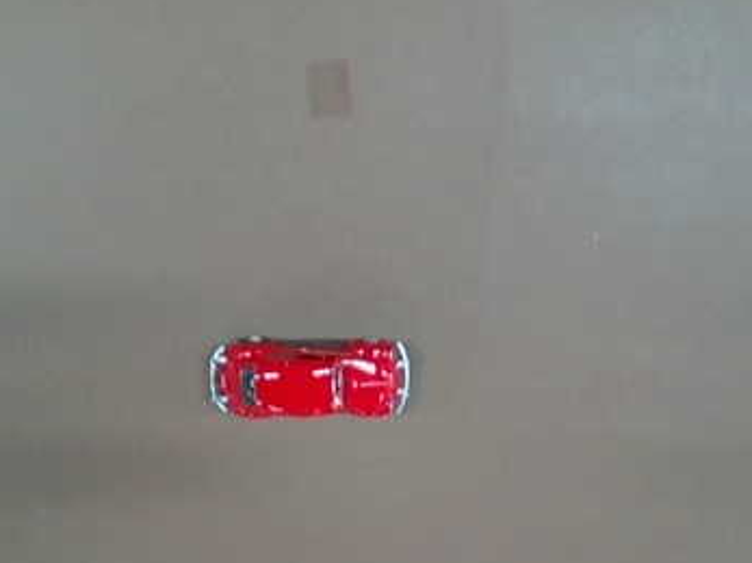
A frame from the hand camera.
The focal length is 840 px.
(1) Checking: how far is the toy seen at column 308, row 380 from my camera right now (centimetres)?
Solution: Maybe 48.5 centimetres.
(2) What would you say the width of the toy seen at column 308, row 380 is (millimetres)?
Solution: Somewhere near 45 millimetres.
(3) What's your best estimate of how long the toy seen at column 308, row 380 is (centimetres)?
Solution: Estimated 12.0 centimetres.
